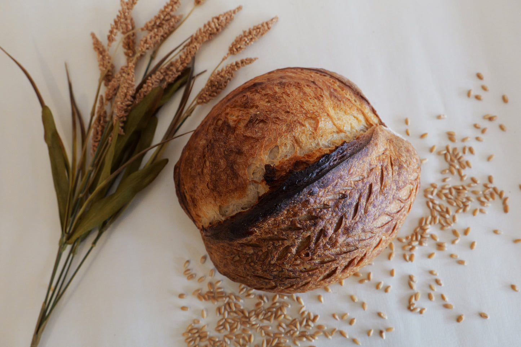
The depth of the dried grass seed head at x=221, y=80 exceeds that of the surface at x=324, y=259 by 7.0cm.
The z-distance from the camera to the round sourdough loaf is 26.6cm.
Of the surface at x=239, y=118 and the narrow green leaf at x=56, y=160, the shallower in depth is the surface at x=239, y=118.
In the real scene, the narrow green leaf at x=56, y=160 and the round sourdough loaf at x=295, y=180 are separated by 24.4cm, point to point.
In camera coordinates, the surface at x=468, y=292 has a depth of 35.4cm.
Judging by eye, the surface at x=315, y=27 is 37.9cm from the camera.
